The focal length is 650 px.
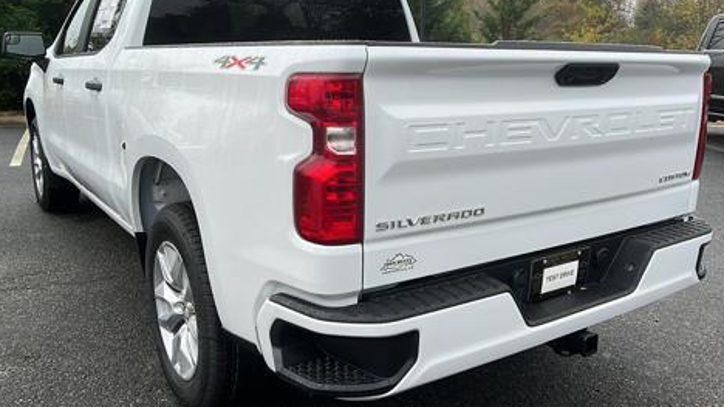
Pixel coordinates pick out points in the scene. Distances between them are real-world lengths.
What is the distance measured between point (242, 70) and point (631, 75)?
4.77ft

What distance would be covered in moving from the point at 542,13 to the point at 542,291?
3876 cm

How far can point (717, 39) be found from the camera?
9.73 metres

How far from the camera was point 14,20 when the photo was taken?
547 inches

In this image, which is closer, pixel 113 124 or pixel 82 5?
pixel 113 124

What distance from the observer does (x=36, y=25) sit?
14.0m

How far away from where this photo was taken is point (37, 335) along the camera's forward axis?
3.29 metres

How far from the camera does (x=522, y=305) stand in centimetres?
225

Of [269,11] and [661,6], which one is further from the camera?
[661,6]

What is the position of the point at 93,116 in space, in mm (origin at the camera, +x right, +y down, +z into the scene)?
(-1482, -479, 3581)

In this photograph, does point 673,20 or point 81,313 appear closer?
point 81,313

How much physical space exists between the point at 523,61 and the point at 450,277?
0.72 m

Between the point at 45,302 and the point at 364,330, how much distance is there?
104 inches

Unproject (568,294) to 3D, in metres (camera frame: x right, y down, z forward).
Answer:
(0.76, 0.34, 2.41)

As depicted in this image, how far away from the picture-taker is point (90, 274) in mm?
4160

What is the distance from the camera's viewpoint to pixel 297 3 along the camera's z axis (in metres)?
3.69

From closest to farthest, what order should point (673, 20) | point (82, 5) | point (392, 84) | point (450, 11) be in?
point (392, 84) → point (82, 5) → point (450, 11) → point (673, 20)

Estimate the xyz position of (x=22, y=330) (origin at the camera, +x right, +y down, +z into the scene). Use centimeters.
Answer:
(-174, 65, 335)

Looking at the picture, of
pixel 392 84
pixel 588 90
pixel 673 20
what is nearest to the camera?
pixel 392 84

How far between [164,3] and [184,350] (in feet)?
6.02

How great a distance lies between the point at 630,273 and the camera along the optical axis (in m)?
2.48

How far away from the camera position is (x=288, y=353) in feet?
6.39

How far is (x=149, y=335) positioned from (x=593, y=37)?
170ft
